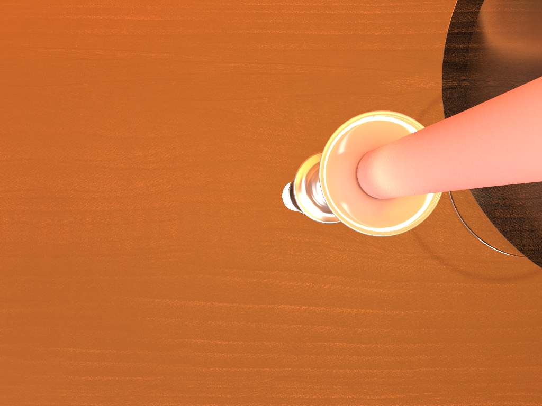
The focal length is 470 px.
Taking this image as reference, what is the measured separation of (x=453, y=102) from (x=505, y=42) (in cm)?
5

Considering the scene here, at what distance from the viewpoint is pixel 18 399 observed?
0.28 m

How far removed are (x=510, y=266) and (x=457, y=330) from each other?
0.05m

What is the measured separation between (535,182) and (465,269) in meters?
0.07

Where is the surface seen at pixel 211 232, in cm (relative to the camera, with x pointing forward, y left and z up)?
(28, 4, -2)

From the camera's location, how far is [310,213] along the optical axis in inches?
10.9

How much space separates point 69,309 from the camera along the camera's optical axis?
281mm

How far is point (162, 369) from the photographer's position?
0.92ft

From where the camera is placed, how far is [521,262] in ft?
0.93

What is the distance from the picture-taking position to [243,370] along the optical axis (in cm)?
28

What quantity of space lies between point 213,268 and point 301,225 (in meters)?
0.06

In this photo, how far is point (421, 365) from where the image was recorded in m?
0.28

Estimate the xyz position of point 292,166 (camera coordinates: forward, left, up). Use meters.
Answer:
(0.28, -0.01, 0.02)

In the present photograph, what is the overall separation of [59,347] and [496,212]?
275 millimetres

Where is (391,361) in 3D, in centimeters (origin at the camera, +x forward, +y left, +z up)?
(28, -7, -10)

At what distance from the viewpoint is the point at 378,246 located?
28 cm

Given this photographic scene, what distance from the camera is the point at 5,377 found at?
0.93ft

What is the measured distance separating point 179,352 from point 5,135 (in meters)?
0.17
